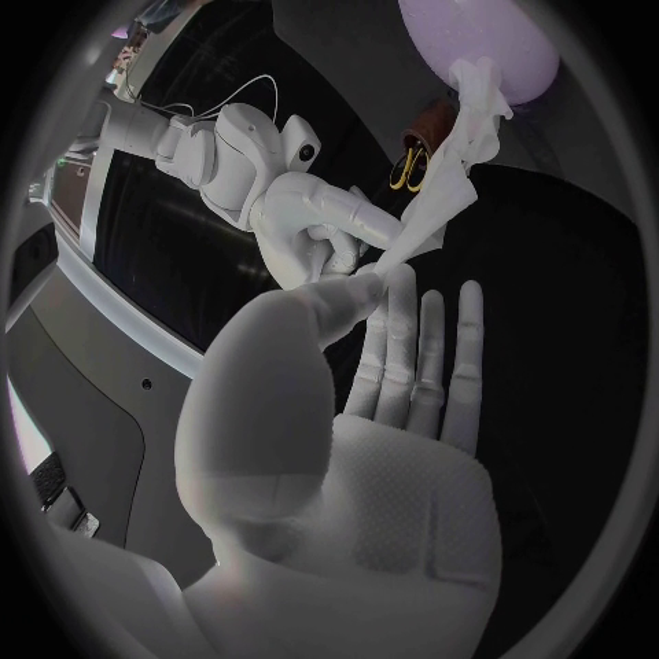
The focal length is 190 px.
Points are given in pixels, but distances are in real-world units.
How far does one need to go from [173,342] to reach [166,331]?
0.100 m

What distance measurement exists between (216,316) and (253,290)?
332 millimetres

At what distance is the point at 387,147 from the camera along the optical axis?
1.661ft

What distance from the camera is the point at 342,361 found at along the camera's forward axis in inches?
30.24

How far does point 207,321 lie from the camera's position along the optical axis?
117.8 cm

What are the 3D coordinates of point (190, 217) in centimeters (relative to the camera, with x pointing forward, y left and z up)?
(87.2, 87.1, 55.9)

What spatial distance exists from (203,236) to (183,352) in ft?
2.304

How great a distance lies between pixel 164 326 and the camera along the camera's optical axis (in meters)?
1.107

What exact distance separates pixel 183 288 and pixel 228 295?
351mm

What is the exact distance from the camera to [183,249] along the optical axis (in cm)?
93.4

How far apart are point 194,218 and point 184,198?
0.128m

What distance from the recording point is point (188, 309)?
110.8 cm

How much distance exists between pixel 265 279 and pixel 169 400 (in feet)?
3.015

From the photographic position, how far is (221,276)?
106.8 centimetres

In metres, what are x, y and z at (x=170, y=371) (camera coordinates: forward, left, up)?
(1.006, 1.122, -0.225)

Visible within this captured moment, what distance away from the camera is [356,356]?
2.353 ft

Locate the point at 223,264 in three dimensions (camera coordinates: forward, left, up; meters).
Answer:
(1.039, 0.689, 0.340)

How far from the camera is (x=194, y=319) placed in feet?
3.765
